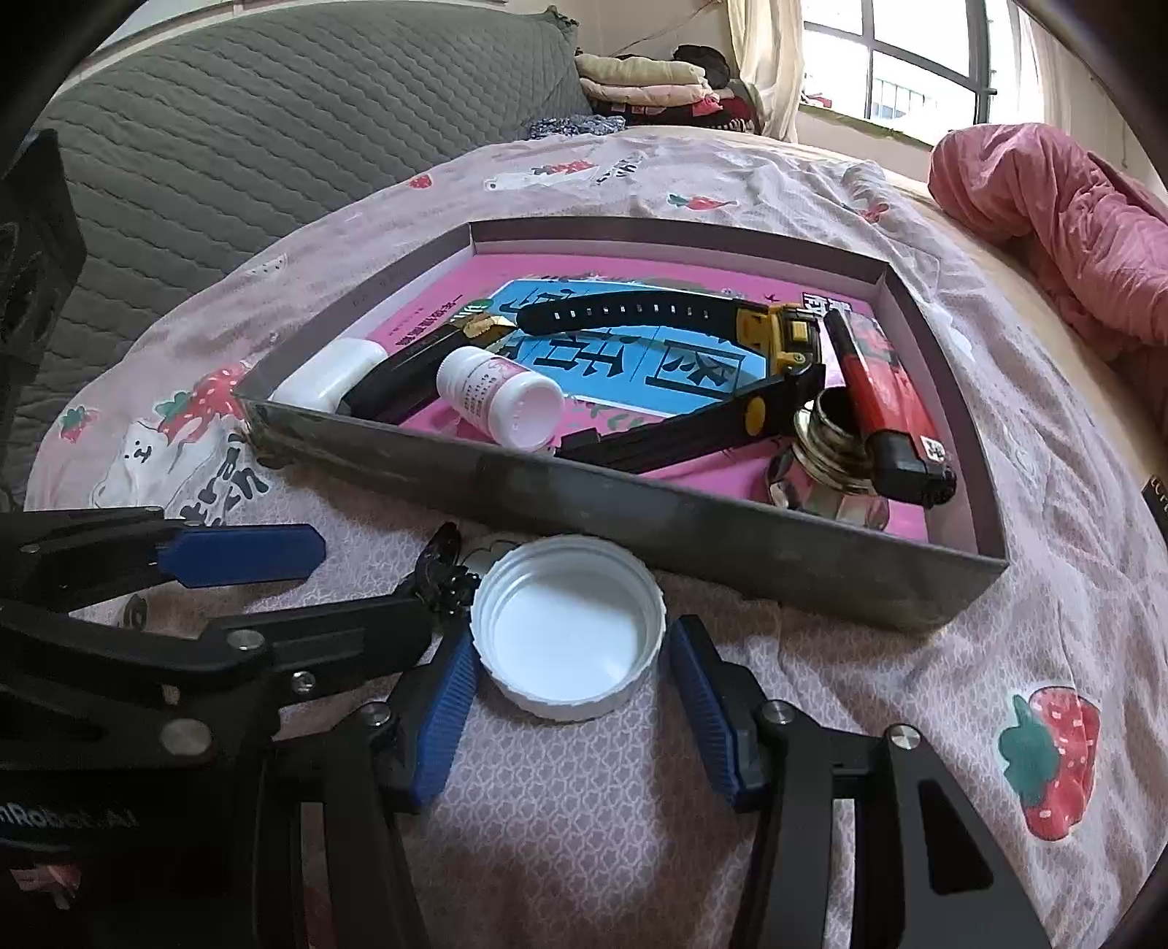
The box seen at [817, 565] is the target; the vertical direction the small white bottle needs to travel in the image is down.
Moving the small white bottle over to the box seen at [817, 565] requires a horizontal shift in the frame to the right.
